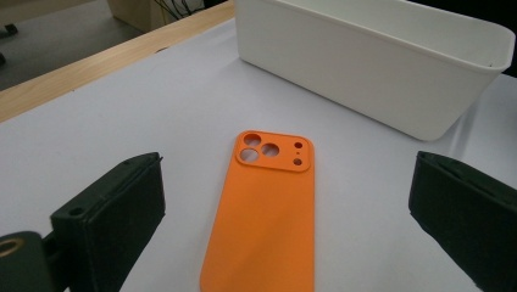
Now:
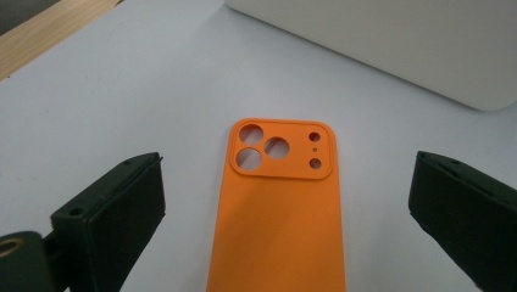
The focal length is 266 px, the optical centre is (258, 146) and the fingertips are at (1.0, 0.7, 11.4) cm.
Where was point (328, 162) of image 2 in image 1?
[307, 161]
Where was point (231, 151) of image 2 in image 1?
[236, 149]
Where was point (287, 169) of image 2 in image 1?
[277, 163]
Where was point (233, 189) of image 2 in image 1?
[236, 174]
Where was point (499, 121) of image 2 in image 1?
[436, 148]
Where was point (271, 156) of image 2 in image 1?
[265, 155]
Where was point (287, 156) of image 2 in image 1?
[277, 155]
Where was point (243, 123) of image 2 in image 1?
[246, 132]
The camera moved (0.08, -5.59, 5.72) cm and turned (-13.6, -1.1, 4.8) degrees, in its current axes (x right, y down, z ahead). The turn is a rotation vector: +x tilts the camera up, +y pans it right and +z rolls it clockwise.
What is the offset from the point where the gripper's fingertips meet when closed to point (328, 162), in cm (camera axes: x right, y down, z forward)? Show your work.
In image 1: (307, 161)
Lens distortion: small
Corrected for the turn = (307, 161) rotated by (13.6, 1.1, -4.8) degrees = (312, 93)
Parallax in y = 93 - 162 = -69 px
Pixels from centre = 93 - 146 = -53 px
Depth = (focal length × move down - pixels from centre × move ahead) / parallax = (266 × (-5.59) - (-53) × 5.72) / (-69) = (-1486.94 - (-303.16)) / (-69) = -1183.78 / (-69) = 17.2 cm
Right of the camera = (x - centre x) × depth / focal length = (328 - 258) × 17.2 / 266 = 4.5 cm
Down from the camera = (y - centre y) × depth / focal length = (162 - 146) × 17.2 / 266 = 1.0 cm
Offset = (right, down, depth) - fingertips = (4.5, 1.0, 17.2) - (1.0, 0.7, 11.4) = (3.5, 0.3, 5.8) cm
If I closed now, would that point be between the fingertips? no
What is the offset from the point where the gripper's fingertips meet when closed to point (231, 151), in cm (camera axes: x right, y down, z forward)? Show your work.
In image 1: (236, 149)
Lens distortion: small
Corrected for the turn = (236, 149) rotated by (13.6, 1.1, -4.8) degrees = (238, 87)
Parallax in y = 87 - 151 = -64 px
Pixels from centre = 87 - 146 = -59 px
Depth = (focal length × move down - pixels from centre × move ahead) / parallax = (266 × (-5.59) - (-59) × 5.72) / (-64) = (-1486.94 - (-337.48)) / (-64) = -1149.46 / (-64) = 18.0 cm
Right of the camera = (x - centre x) × depth / focal length = (231 - 258) × 18.0 / 266 = -1.8 cm
Down from the camera = (y - centre y) × depth / focal length = (151 - 146) × 18.0 / 266 = 0.3 cm
Offset = (right, down, depth) - fingertips = (-1.8, 0.3, 18.0) - (1.0, 0.7, 11.4) = (-2.8, -0.4, 6.6) cm
If I closed now, would that point be between the fingertips? no
